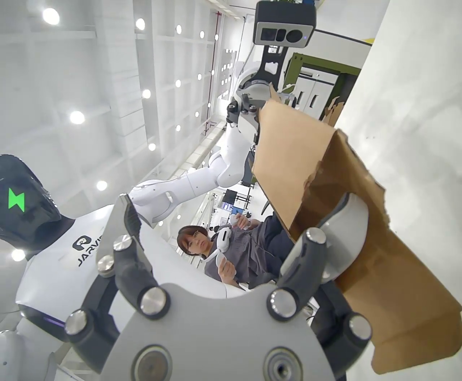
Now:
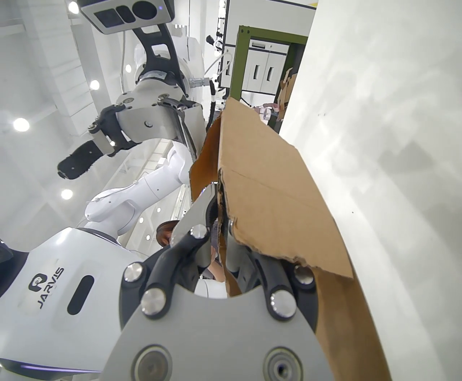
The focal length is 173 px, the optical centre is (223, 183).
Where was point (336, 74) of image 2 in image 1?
[390, 99]
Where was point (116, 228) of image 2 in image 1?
[152, 216]
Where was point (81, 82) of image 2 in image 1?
[135, 90]
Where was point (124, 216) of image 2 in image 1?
[161, 206]
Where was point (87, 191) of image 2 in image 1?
[120, 186]
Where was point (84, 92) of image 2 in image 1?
[136, 98]
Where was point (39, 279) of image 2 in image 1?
[84, 240]
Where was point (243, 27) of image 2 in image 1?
[296, 54]
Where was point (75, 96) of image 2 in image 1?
[128, 101]
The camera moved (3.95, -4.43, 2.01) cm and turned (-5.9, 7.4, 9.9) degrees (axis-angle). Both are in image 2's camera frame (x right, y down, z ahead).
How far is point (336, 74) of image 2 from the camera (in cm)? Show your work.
Match in image 1: (390, 99)
Lens distortion: too large to triangulate
Estimated depth ≈ 29.5 cm
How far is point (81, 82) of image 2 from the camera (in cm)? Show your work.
Match in image 1: (135, 90)
Lens distortion: too large to triangulate
Estimated depth ≈ 389.2 cm
